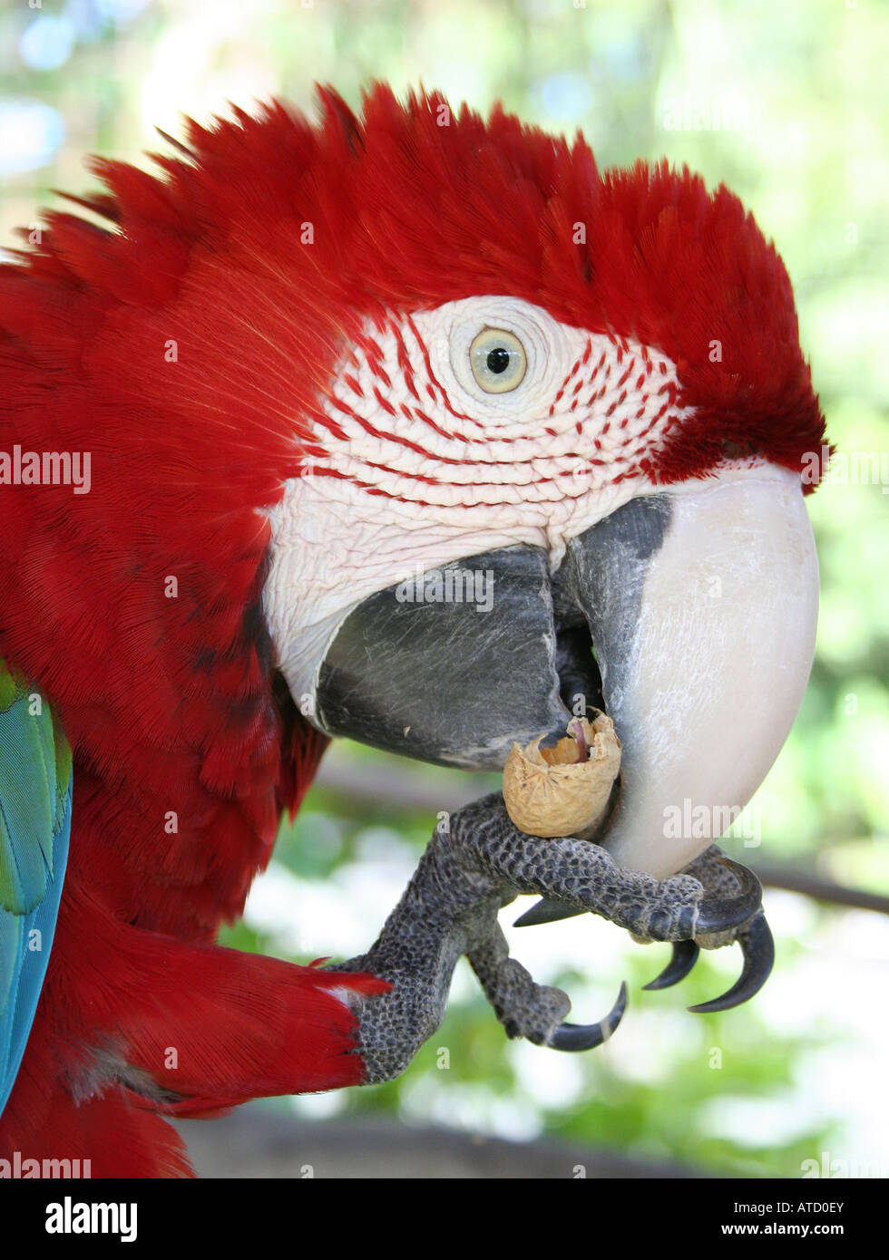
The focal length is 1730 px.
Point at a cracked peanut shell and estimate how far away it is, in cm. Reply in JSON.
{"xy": [562, 780], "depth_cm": 29.0}
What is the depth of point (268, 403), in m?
0.306
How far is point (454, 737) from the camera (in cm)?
30.6
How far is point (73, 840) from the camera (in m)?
0.314
